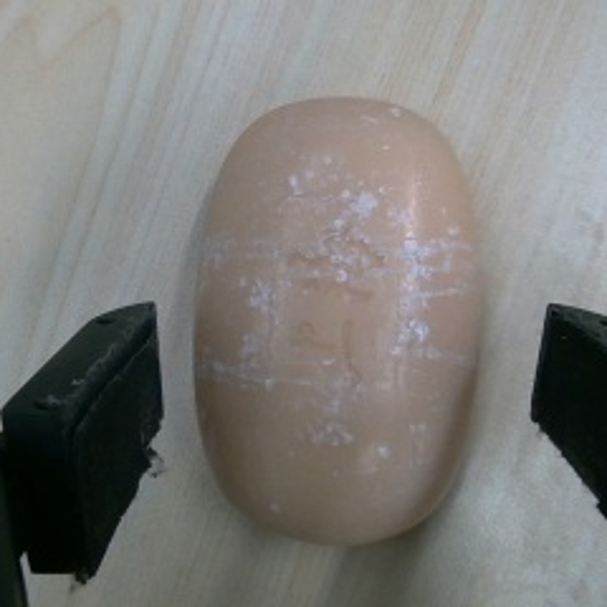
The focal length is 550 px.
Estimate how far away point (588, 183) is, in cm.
12.7
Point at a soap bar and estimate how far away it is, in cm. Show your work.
Location: (335, 340)
Endpoints: (327, 542), (347, 99)
Span in the image = sqrt((347 - 327)^2 + (542 - 99)^2) = 443 px
Actual span ≈ 8.9 cm
Depth = focal length * actual span / span in the image = 550 * 8.9 / 443 = 11.0 cm
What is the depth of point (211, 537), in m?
0.130
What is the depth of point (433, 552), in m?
0.125
